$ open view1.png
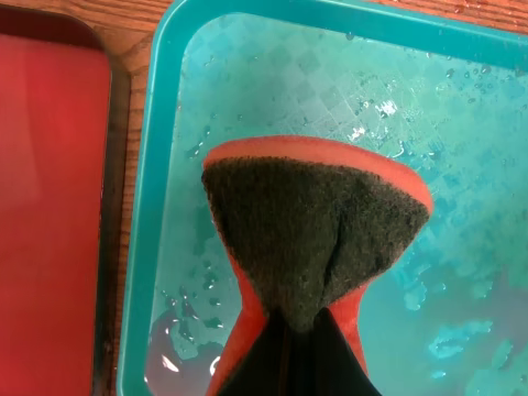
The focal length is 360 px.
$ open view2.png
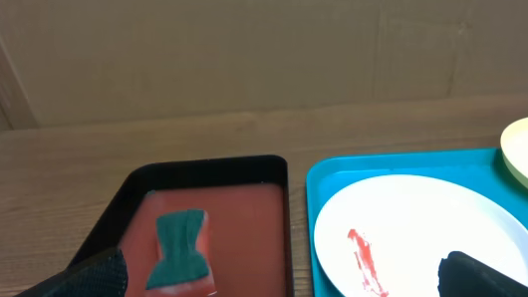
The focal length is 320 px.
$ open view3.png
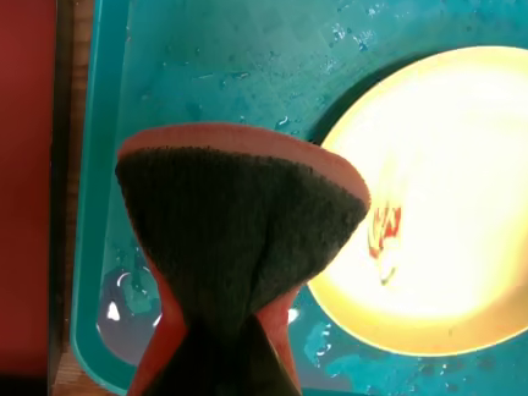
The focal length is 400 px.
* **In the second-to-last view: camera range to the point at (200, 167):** 38.7 centimetres.
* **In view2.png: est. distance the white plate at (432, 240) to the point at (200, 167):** 26.1 centimetres.
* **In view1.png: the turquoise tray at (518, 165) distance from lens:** 22.1 centimetres.
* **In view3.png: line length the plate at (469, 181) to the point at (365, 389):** 16.3 centimetres.
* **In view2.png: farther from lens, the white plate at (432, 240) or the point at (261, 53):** The point at (261, 53).
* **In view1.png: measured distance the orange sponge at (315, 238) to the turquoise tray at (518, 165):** 21.3 centimetres.
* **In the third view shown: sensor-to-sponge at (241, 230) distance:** 8.3 centimetres.
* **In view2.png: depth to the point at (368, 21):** 53.1 centimetres.
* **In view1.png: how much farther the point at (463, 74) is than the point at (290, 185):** 13.3 centimetres.
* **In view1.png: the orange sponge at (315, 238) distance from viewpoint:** 8.1 centimetres.
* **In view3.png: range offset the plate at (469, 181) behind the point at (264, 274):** 16.6 centimetres.
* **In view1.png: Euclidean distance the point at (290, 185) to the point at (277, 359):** 3.6 centimetres.
